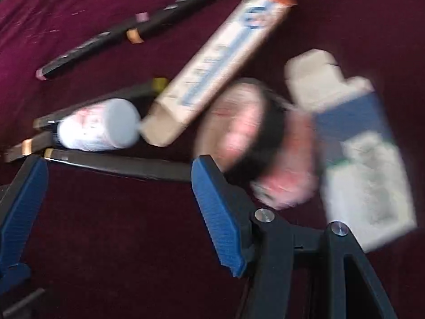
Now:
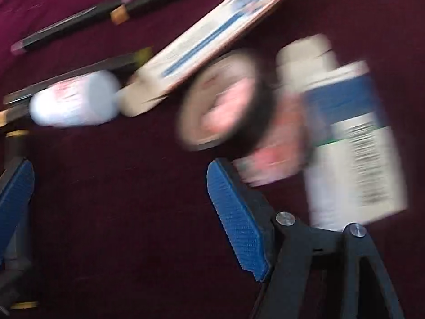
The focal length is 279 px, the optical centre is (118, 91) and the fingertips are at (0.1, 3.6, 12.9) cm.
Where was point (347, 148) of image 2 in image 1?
[355, 168]
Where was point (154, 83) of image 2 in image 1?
[173, 111]
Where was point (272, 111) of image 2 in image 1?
[283, 133]
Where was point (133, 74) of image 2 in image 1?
[153, 103]
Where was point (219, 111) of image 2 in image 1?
[232, 134]
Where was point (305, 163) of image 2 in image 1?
[316, 187]
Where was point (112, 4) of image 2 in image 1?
[127, 25]
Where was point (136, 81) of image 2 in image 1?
[156, 110]
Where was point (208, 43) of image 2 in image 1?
[221, 62]
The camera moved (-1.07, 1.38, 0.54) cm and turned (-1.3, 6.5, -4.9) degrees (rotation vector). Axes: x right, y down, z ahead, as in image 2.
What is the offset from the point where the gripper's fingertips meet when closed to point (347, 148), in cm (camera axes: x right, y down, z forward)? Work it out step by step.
Same point in image 1: (355, 168)
Lens distortion: large, but it mostly cancels out here
With the camera's turn undone = (355, 168) rotated by (1.3, -6.5, 4.9) degrees = (298, 172)
Parallax in x = 298 − 347 = -49 px
Pixels from centre = 298 − 118 = 180 px
Depth = (focal length × move right − pixels from centre × move ahead) / parallax = (279 × (-1.07) − 180 × 0.54) / (-49) = (-298.53 − 97.2) / (-49) = -395.73 / (-49) = 8.1 cm
Right of the camera ≈ 9.1 cm
Down from the camera ≈ 2.3 cm
Offset = (right, down, depth) − fingertips = (9.1, 2.3, 8.1) − (0.1, 3.6, 12.9) = (9.0, -1.3, -4.8) cm
If I closed now, would that point be between the fingertips? no
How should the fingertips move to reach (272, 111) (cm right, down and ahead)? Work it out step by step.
Same point in image 1: (283, 133)
Lens distortion: too large to triangulate
Estimated depth ≈ 11.7 cm
Right of the camera ≈ 7.3 cm
Down from the camera ≈ 0.9 cm
Offset = (right, down, depth) − fingertips = (7.3, 0.9, 11.7) − (0.1, 3.6, 12.9) = (7.2, -2.7, -1.2) cm
If I closed now, would that point be between the fingertips? no
